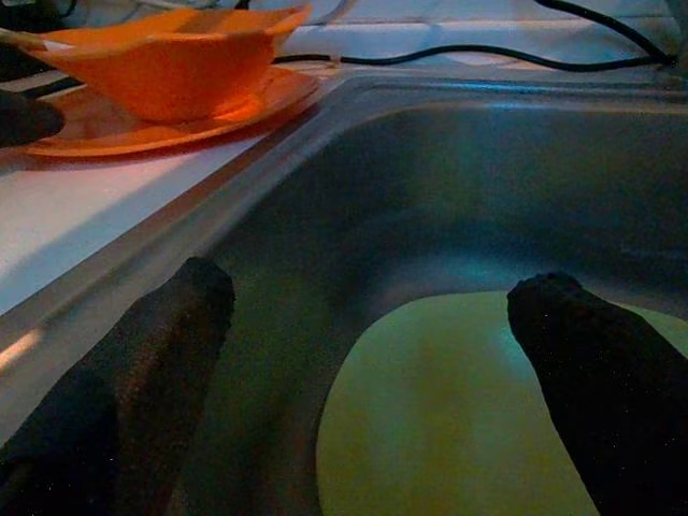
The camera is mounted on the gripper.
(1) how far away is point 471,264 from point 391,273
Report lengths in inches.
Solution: 2.8
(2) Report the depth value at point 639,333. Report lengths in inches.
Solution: 2.8
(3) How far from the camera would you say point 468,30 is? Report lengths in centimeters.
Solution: 38.4
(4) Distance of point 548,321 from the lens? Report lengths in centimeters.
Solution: 8.8
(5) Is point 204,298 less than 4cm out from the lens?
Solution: No
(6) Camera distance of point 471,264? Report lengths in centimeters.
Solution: 37.4
